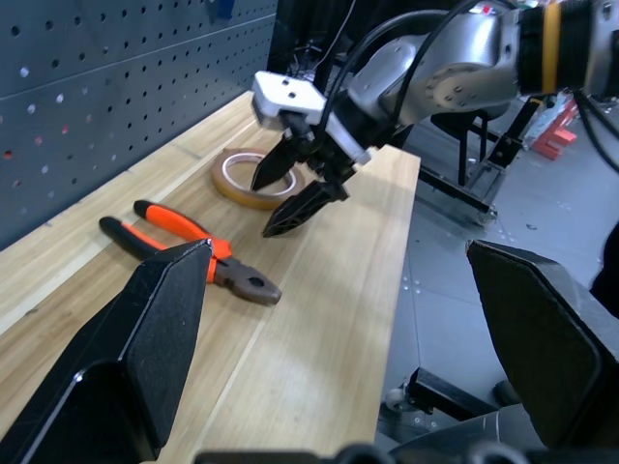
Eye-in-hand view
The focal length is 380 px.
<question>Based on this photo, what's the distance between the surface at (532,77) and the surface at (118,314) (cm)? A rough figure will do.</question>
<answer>29 centimetres</answer>
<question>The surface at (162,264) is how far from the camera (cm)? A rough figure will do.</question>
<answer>8 centimetres from the camera.</answer>
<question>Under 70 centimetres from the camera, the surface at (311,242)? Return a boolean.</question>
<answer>true</answer>
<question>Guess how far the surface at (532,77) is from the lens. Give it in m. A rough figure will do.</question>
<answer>Looks like 0.26 metres.</answer>
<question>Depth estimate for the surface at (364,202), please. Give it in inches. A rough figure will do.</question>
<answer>18 inches, roughly.</answer>
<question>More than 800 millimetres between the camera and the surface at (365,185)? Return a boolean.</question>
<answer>false</answer>
